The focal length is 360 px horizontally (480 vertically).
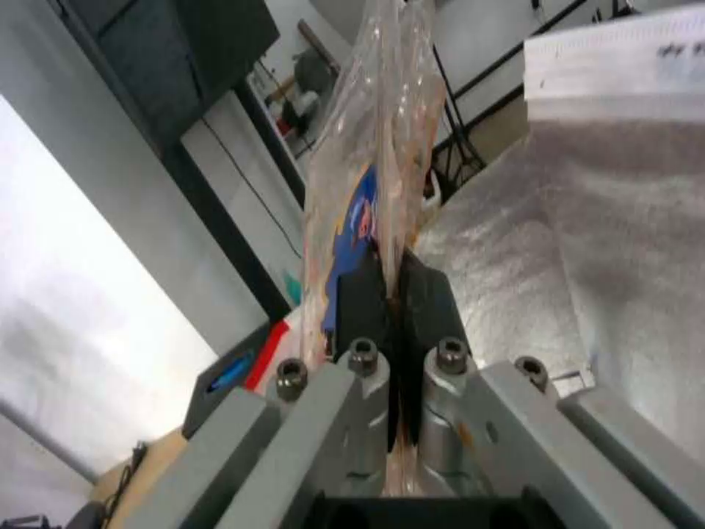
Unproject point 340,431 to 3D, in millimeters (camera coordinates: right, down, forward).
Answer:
(-3, 26, 73)

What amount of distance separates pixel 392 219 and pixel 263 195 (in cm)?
113.5

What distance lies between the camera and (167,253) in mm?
777

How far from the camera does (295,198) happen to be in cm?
137.9

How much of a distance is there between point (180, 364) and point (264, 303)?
0.711 feet

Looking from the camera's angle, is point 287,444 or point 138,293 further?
point 138,293

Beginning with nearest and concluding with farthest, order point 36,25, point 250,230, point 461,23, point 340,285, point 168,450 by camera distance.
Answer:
point 340,285
point 36,25
point 168,450
point 250,230
point 461,23

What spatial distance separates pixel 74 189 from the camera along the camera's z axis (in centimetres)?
64.2

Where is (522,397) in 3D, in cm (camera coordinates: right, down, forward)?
(3.4, 2.0, 7.2)

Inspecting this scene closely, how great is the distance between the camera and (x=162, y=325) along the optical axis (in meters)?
0.769

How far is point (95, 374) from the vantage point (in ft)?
2.760

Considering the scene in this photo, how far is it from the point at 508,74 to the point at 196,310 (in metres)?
2.920

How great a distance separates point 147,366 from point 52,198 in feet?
1.080

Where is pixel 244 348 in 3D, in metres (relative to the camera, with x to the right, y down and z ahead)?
(-0.231, 0.136, 0.755)

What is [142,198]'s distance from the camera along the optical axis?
2.498ft

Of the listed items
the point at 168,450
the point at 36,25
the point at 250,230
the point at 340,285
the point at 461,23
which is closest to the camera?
the point at 340,285

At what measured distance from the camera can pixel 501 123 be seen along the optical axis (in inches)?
109.41

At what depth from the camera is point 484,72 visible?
9.380 feet

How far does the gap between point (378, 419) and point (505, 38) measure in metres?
3.308

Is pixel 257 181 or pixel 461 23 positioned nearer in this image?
pixel 257 181

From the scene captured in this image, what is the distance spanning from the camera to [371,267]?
12.3 cm

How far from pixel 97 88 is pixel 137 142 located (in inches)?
4.05

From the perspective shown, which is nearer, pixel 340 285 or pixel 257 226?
pixel 340 285
